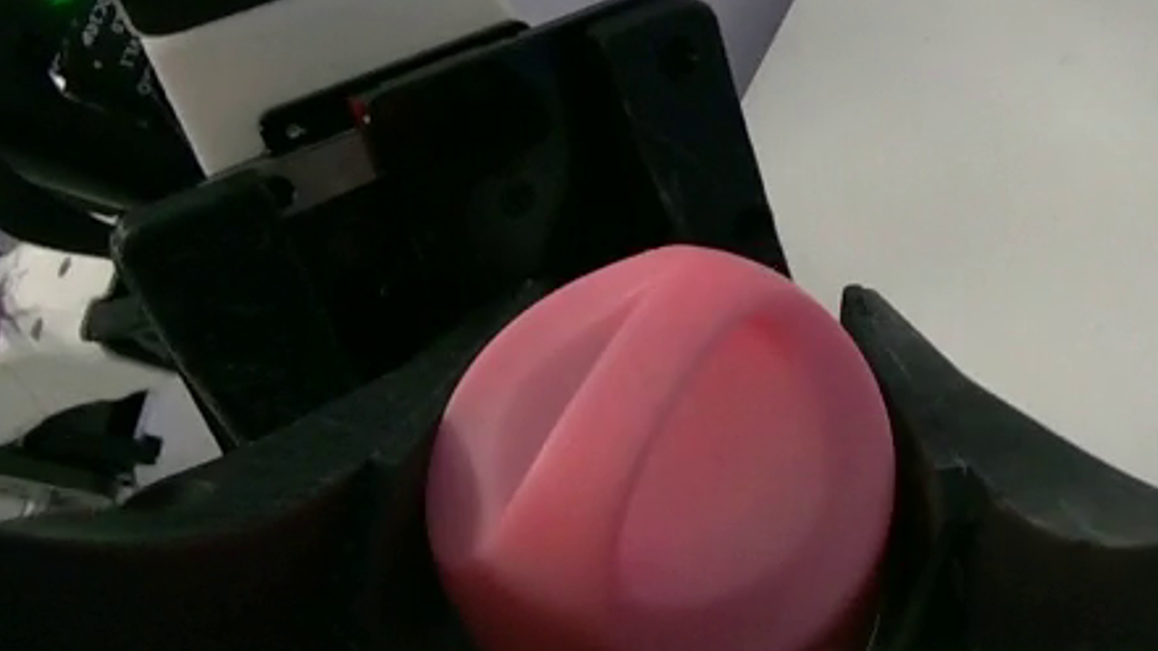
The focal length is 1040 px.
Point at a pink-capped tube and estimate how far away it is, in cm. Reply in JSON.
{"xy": [663, 479], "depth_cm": 8.7}
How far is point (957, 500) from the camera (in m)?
0.077
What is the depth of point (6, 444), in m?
0.426
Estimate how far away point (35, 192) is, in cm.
24.1
